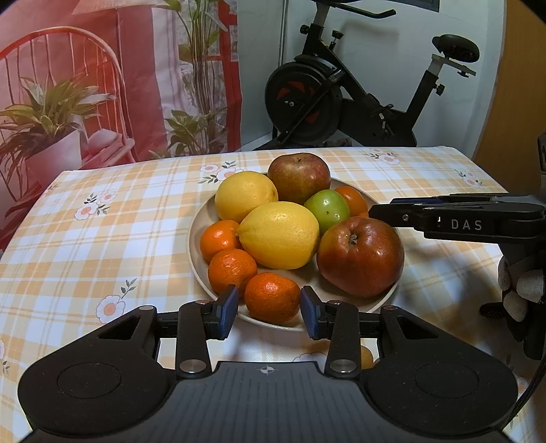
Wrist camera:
Distance from camera to the point at (394, 31) minus distance to the point at (260, 314): what is it (cm)? Leave out the unit.
73.5
What's the distance from my viewpoint to the point at (147, 63) (cm)? Leave out the unit.
49.8
How much distance separates the camera from the point at (203, 359) (cm)? Leave out the unit.
6.5
Along the viewing direction, how far away is the point at (447, 109) (cm)? Leave out the unit.
96.8
i need the depth for the point at (106, 301)
I need it in cm. Leave out the unit.
19.6
what depth is the point at (110, 55) at
I need it in cm. Leave out the unit.
39.1
What is the distance between the point at (394, 31) and the point at (260, 314), measured point to point (cm)? Leave out the unit.
147.1
Next, the distance between the point at (447, 109) and the point at (106, 301). I need it in cm. Leave out the unit.
150.1
